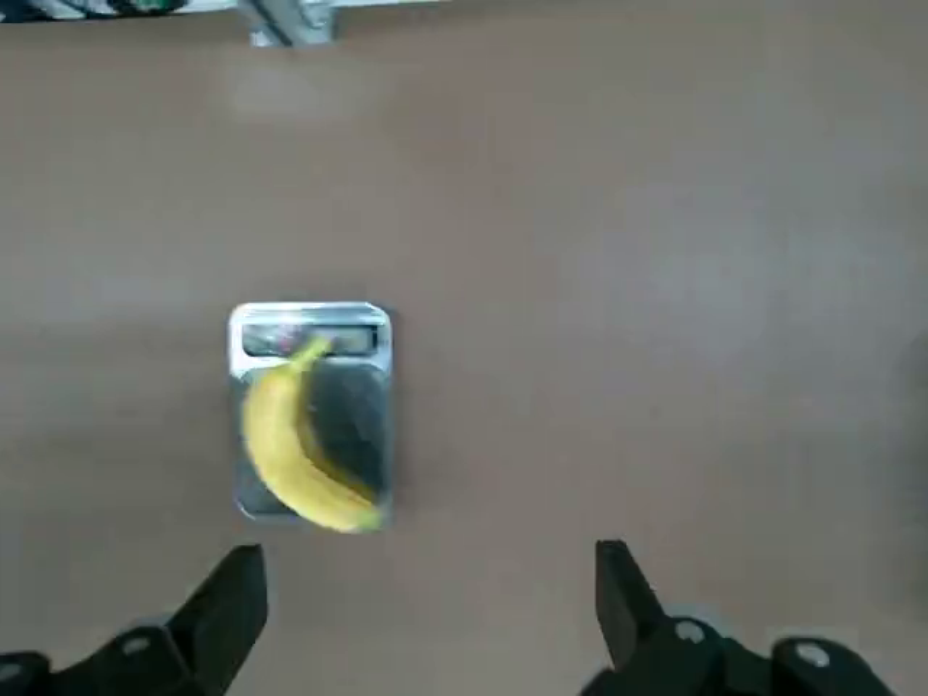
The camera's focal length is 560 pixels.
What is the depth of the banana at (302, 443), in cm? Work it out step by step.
Physical size ≈ 14.5 cm
Edges: (279, 365), (327, 526)
Apparent size = √((327 - 279)² + (526 - 365)²) = 168 px
Distance = focal length × physical size / apparent size = 560 × 14.5 / 168 = 48.3 cm
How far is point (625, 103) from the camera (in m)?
0.519
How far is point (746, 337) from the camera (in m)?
0.514
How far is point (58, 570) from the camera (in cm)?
56.2
